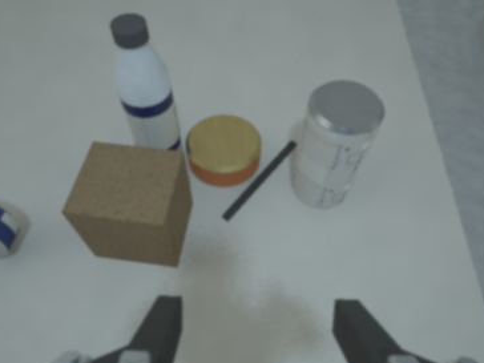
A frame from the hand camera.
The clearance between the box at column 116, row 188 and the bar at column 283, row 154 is 3.4 cm.
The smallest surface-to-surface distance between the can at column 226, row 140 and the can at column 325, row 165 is 4.0 cm.
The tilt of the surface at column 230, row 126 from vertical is 90 degrees.
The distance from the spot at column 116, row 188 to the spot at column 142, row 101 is 8.9 cm.
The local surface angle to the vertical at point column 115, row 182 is 90 degrees.
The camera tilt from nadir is 36 degrees.
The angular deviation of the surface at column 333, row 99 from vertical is 90 degrees.
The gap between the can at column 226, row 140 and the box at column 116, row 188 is 2.8 cm.
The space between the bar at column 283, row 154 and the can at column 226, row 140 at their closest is 0.5 cm.
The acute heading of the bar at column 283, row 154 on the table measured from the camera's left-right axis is 53 degrees.
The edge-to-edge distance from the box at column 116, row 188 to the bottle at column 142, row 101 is 3.9 cm.
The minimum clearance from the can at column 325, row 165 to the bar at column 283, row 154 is 2.0 cm.
